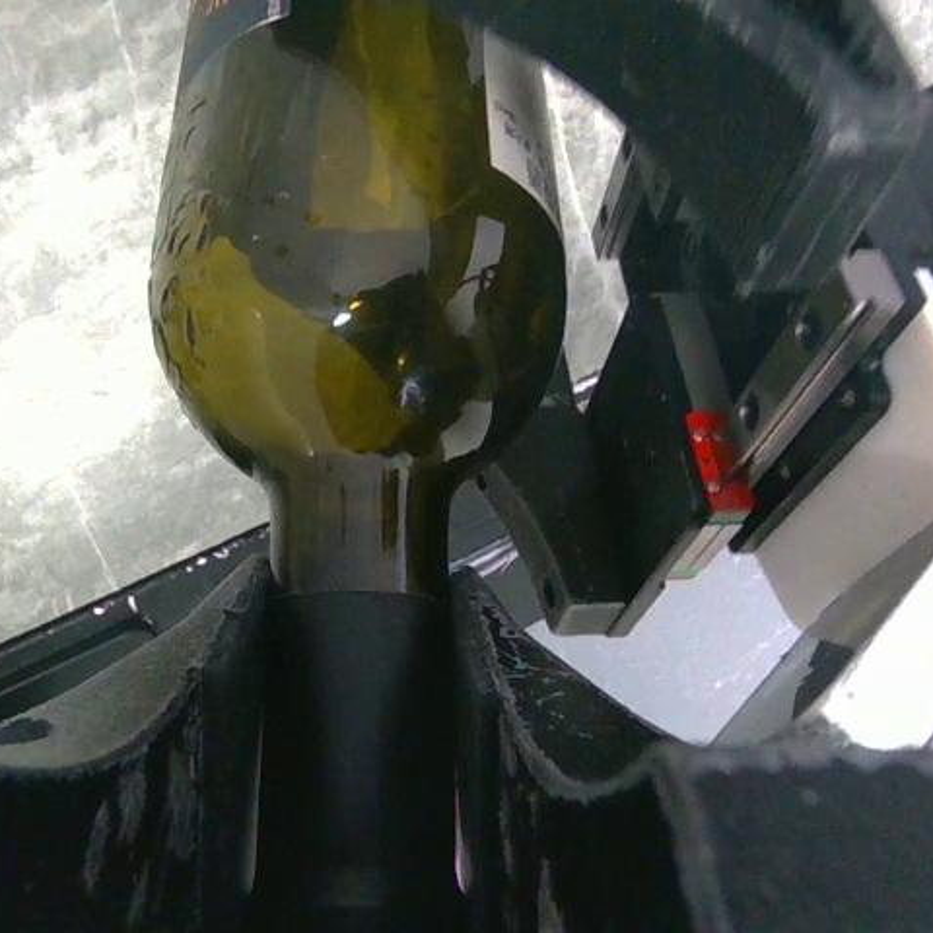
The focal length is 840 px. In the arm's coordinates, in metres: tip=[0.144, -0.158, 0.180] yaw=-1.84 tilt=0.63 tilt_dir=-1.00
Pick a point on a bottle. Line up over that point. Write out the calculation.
Bottle: pixel (356, 282)
Where the gripper would land: (169, 330)
Offset right in the image ≈ -0.003 m
Offset up in the image ≈ 0.052 m
Image right, in the arm's axes = (cos(yaw), sin(yaw)) = (cos(-1.84), sin(-1.84)) = (-0.266, -0.964)
Image up, in the arm's axes = (-sin(yaw), cos(yaw)) = (0.964, -0.266)
Move = offset right · image right + offset up · image up = -0.003 · (-0.266, -0.964) + 0.052 · (0.964, -0.266) = (0.051, -0.011) m
Goal = tip + move = (0.144, -0.158) + (0.051, -0.011) = (0.195, -0.169) m
Length of the move = √(0.051² + (-0.011)²) = 0.052 m
Lined up already (within 0.02 m)? 0.052 ≥ 0.02, so no
